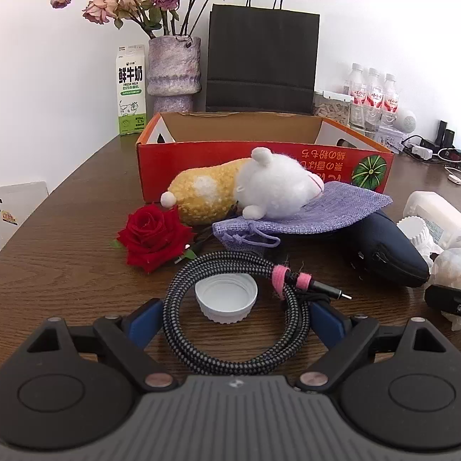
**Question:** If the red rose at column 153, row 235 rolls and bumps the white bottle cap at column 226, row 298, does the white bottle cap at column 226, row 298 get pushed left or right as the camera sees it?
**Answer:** right

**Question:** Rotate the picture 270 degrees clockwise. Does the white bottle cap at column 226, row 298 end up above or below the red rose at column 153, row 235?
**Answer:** above

